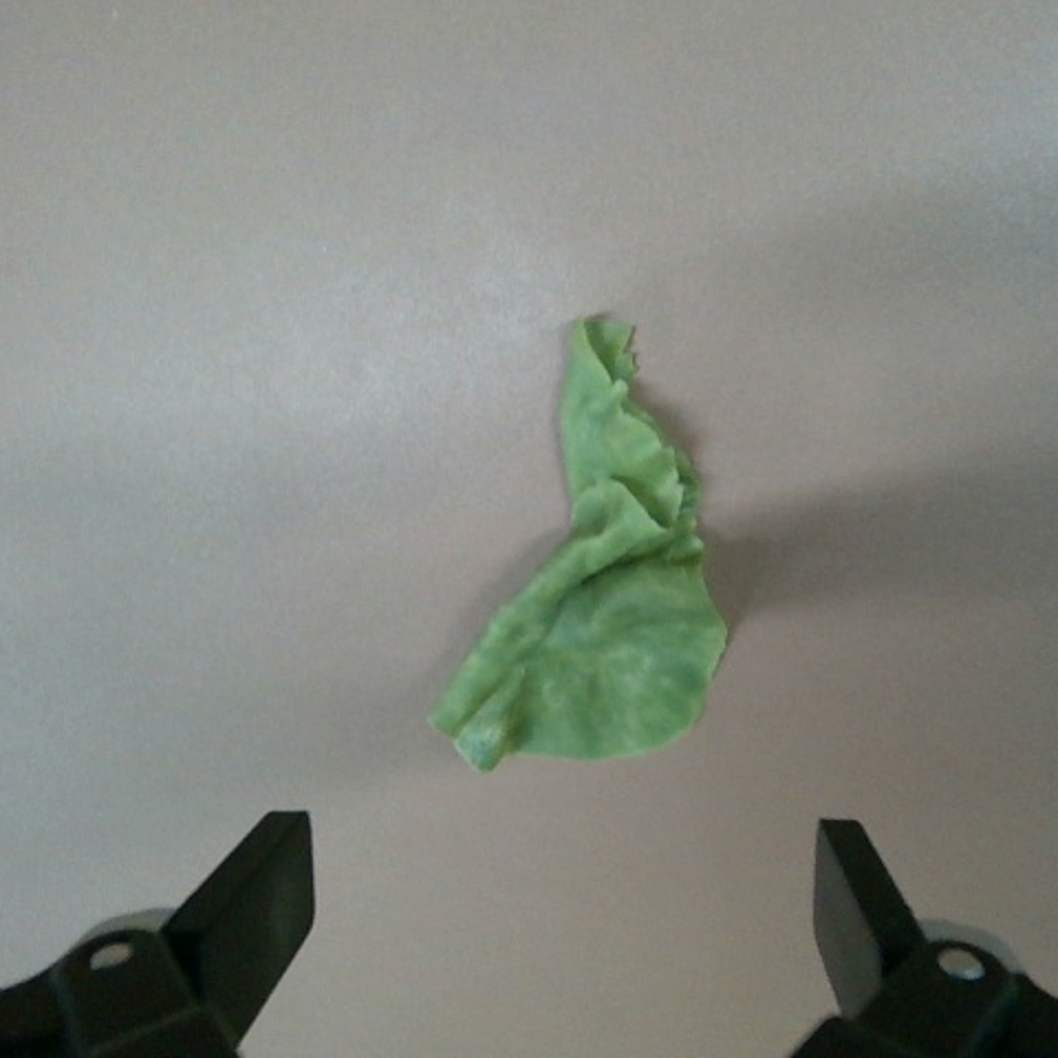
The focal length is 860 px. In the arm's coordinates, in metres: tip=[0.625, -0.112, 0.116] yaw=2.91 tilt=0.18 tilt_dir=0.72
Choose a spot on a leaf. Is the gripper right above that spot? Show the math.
Leaf: pixel (591, 666)
Spot straight below the gripper: (625, 644)
Offset right in the image: about -0.011 m
Offset up in the image: about -0.009 m
Image right, in the arm's axes = (cos(yaw), sin(yaw)) = (cos(2.91), sin(2.91)) = (-0.973, 0.230)
Image up, in the arm's axes = (-sin(yaw), cos(yaw)) = (-0.230, -0.973)
Move = offset right * image right + offset up * image up = -0.011 * (-0.973, 0.230) + (-0.009) * (-0.230, -0.973) = (0.013, 0.006) m
Target = tip + move = (0.625, -0.112) + (0.013, 0.006) = (0.638, -0.106) m
Distance to move = sqrt(0.013^2 + 0.006^2) = 0.014 m
Lined up (within 0.02 m)? 0.014 < 0.02, so yes
